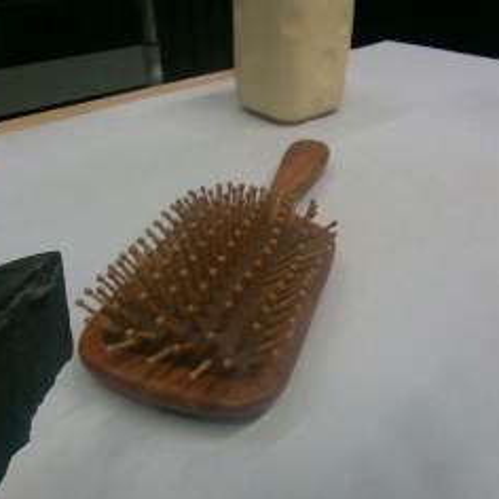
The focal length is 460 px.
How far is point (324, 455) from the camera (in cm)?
15.5
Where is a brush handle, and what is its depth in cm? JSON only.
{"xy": [305, 157], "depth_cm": 31.1}
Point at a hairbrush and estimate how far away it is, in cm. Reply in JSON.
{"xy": [199, 303], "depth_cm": 16.9}
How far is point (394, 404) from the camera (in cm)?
17.1
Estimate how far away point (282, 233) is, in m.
0.217
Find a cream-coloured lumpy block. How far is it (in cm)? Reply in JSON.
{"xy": [290, 32], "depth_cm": 36.0}
